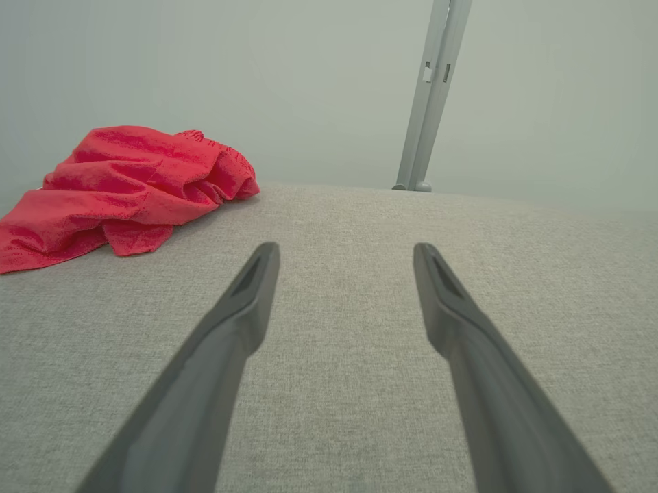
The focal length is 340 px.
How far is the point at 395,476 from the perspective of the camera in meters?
0.170

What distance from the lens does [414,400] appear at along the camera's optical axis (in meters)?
0.201

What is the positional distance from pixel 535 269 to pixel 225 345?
0.327 metres

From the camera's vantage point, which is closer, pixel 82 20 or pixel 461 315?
pixel 461 315

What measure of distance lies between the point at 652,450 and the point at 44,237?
0.442 m

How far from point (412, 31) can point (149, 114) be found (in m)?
0.547

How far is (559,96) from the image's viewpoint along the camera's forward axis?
0.695 metres

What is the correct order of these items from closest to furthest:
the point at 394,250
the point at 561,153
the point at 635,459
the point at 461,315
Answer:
the point at 461,315
the point at 635,459
the point at 394,250
the point at 561,153

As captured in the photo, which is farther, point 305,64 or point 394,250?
point 305,64

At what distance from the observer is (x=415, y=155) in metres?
0.758

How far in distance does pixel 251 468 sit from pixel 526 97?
0.826 meters

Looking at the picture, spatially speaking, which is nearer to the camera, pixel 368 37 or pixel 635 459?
pixel 635 459

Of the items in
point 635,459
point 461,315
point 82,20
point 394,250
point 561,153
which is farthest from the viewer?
point 561,153

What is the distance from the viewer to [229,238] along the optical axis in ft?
1.029

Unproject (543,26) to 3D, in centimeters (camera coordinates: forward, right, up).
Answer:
(61.7, 42.0, 43.3)

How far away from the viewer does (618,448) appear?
7.39 inches

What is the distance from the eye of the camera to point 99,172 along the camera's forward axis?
26.5 centimetres

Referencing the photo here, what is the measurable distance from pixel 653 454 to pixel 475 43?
699mm

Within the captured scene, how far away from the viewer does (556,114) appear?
71.6 centimetres

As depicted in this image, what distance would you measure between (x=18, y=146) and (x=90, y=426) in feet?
2.672

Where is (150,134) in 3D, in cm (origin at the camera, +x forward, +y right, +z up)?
(30.3, -16.4, 10.3)

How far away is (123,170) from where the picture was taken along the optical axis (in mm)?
270

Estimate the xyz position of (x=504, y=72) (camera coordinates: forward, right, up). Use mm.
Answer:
(667, 365, 361)
